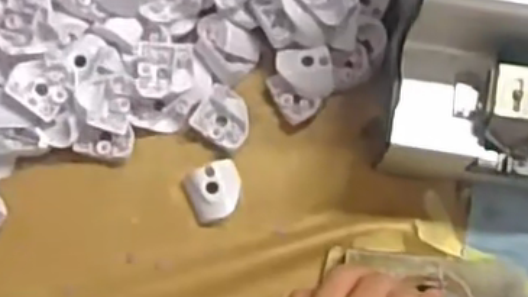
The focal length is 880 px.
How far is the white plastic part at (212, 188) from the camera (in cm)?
49.6
